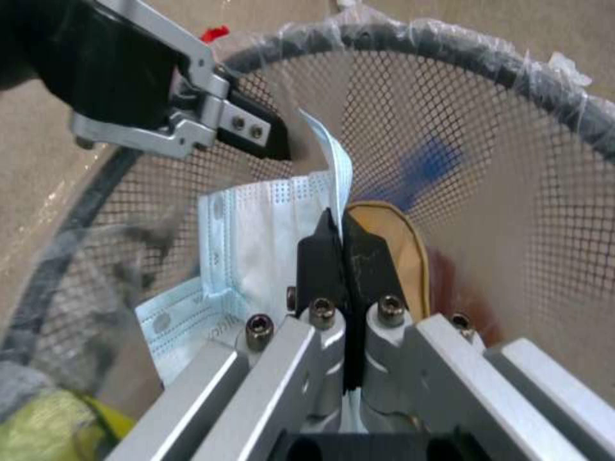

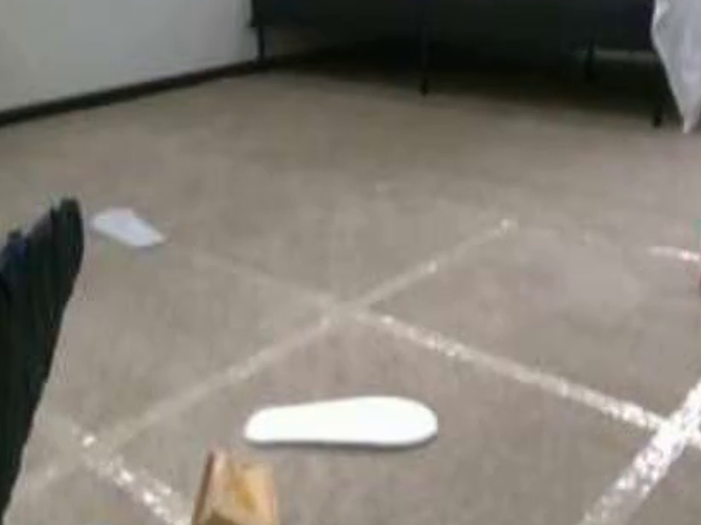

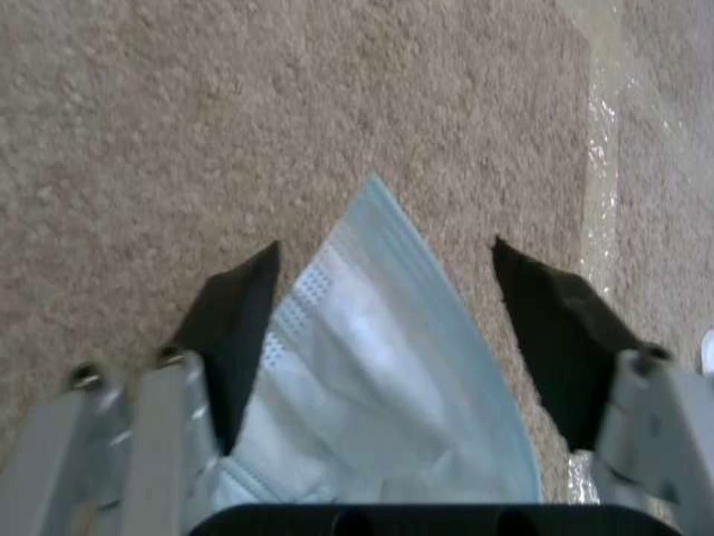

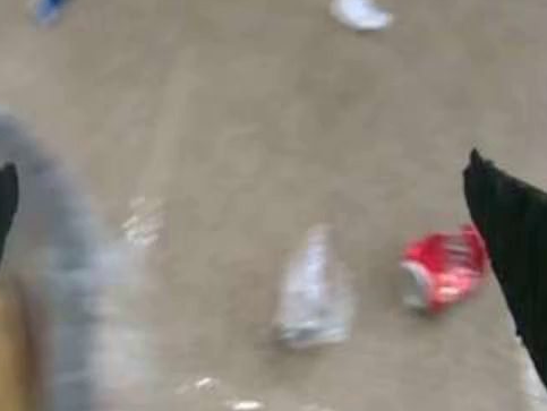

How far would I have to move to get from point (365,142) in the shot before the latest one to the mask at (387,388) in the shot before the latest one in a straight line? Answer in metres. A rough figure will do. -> Approximately 0.08 m.
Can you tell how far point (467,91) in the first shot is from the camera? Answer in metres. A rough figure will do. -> It's roughly 0.14 m from the lens.
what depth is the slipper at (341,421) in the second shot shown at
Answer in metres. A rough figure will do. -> Looks like 1.18 m.
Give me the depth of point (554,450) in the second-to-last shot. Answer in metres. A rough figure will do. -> Close to 0.20 m.
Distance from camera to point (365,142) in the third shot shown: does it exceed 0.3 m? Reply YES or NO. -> NO
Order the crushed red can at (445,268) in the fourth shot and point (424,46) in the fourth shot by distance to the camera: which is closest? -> The crushed red can at (445,268) in the fourth shot.
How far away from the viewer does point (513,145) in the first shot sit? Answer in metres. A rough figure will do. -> It's about 0.14 m away.
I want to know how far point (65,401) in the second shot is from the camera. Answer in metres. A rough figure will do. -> 1.27 m or so.
